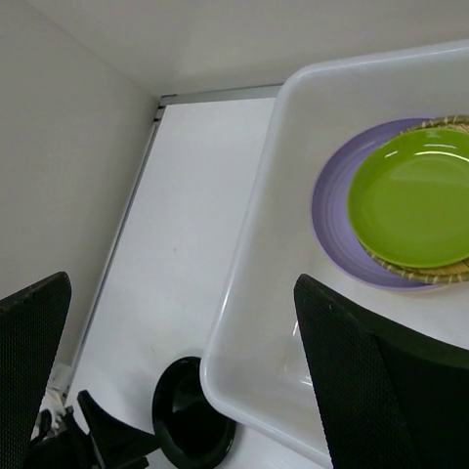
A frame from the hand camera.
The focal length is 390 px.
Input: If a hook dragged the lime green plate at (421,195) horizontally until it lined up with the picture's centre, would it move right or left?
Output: Left.
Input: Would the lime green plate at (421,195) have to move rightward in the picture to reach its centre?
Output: No.
